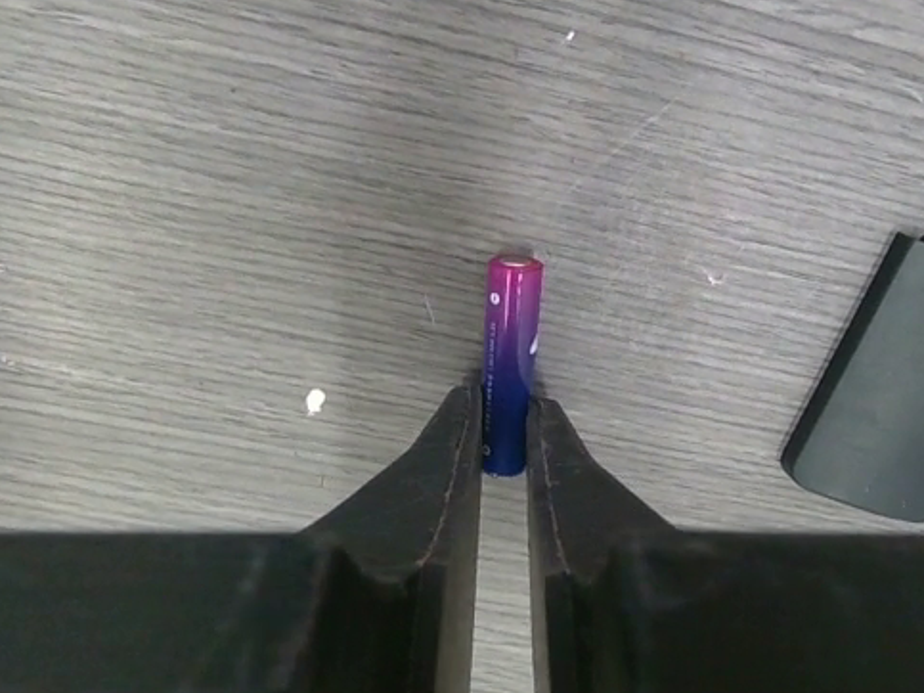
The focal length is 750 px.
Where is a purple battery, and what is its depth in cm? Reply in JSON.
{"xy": [511, 345], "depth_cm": 13.9}
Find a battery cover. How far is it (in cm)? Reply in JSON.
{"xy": [921, 374], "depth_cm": 15.1}
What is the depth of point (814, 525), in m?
0.167
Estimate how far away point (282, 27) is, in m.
0.126
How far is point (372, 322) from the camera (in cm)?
14.4
